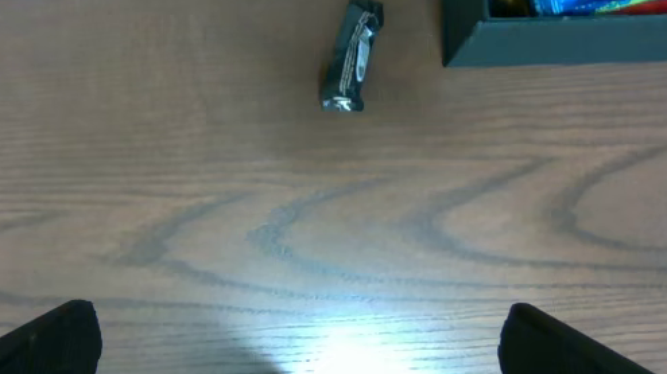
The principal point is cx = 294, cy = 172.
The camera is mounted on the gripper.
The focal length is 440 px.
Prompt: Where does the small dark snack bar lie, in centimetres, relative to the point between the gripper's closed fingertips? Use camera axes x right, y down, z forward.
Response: [3.7, -11.2, 20.5]

